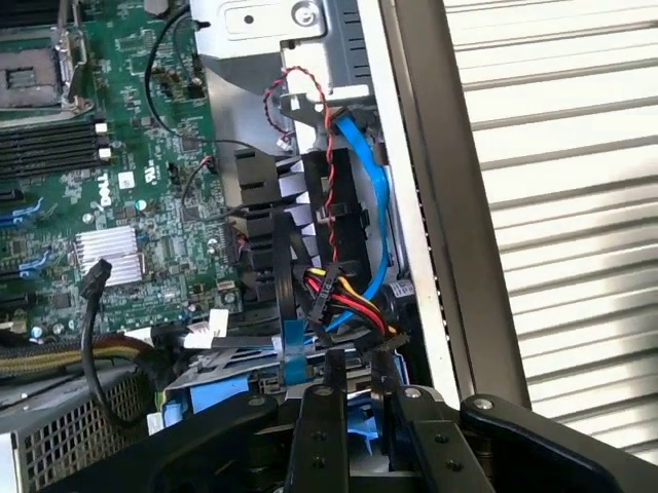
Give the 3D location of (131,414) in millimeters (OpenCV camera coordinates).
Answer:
(-134, 111, 273)

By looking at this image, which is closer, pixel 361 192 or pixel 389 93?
pixel 389 93

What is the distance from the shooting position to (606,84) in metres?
0.40

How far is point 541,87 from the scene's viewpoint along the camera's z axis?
15.75 inches

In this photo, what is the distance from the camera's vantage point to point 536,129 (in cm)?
39.7

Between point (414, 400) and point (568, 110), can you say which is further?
point (568, 110)

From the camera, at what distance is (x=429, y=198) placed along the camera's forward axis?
19.3cm

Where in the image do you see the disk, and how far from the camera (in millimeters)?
(358, 425), 218 millimeters

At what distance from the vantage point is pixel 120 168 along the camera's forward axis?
331mm

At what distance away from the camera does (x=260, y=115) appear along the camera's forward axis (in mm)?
356

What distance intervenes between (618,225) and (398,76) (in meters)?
0.33

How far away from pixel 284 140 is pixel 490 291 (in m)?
0.22

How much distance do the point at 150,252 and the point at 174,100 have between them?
0.13 metres

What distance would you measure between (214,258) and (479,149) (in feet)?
0.88

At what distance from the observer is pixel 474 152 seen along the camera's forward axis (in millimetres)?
199

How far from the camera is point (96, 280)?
0.857 feet

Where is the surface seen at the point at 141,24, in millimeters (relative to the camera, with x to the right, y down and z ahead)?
(-160, -195, 343)

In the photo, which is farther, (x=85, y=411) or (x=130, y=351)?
(x=130, y=351)

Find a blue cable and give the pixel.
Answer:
(381, 191)
